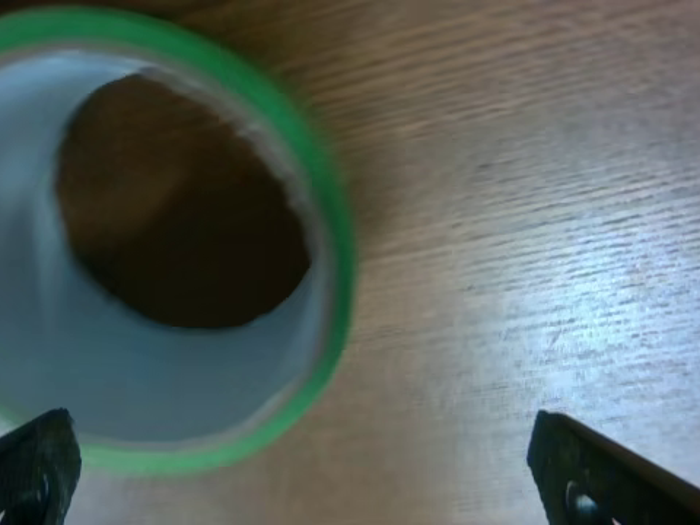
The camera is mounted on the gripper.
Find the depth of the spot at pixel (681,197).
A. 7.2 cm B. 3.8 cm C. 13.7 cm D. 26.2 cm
C. 13.7 cm
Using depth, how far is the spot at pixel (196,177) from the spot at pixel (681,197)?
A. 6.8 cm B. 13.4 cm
B. 13.4 cm
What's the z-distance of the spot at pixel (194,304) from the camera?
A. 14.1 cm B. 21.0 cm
A. 14.1 cm
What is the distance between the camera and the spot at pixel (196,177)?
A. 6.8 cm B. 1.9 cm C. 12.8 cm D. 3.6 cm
C. 12.8 cm
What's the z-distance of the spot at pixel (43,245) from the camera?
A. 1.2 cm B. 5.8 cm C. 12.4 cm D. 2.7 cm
C. 12.4 cm
